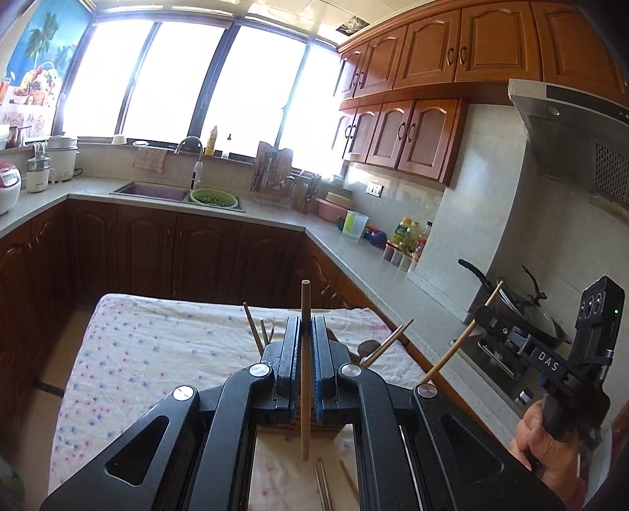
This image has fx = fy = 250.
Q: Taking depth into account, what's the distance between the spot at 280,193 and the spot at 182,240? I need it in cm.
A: Looks like 75.2 cm.
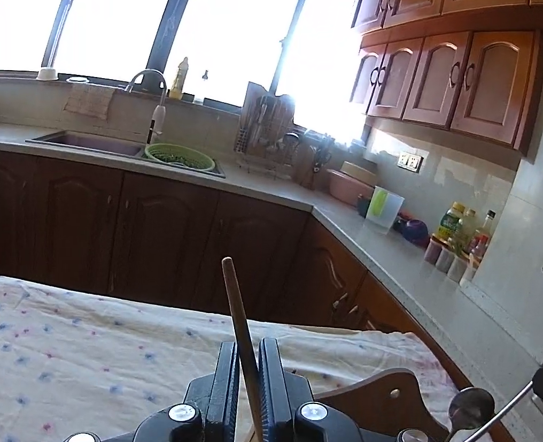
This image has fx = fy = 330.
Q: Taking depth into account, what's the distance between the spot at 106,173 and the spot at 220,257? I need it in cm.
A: Looks like 53.7 cm.
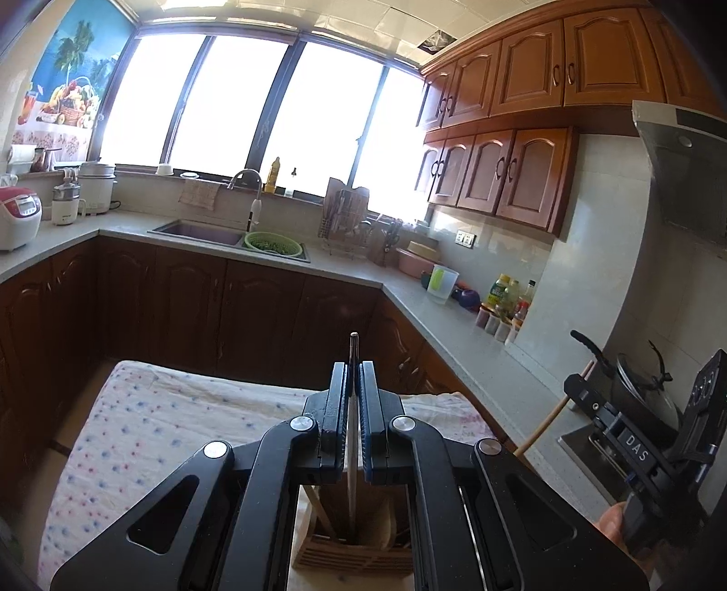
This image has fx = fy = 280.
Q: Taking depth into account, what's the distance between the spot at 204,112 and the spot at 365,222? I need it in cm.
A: Looks like 136.2 cm.
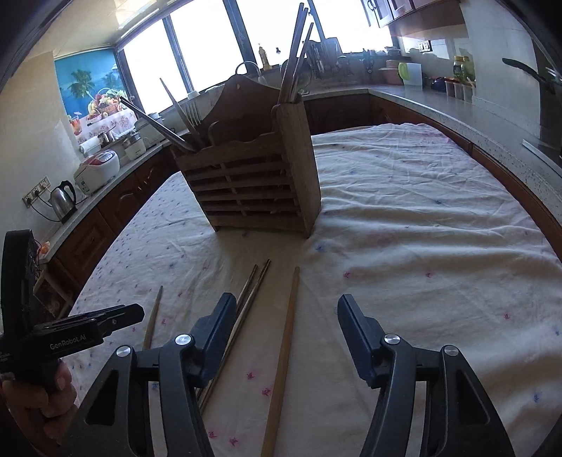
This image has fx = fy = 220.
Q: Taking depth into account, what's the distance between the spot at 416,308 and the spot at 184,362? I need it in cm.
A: Looks like 16.0 cm.
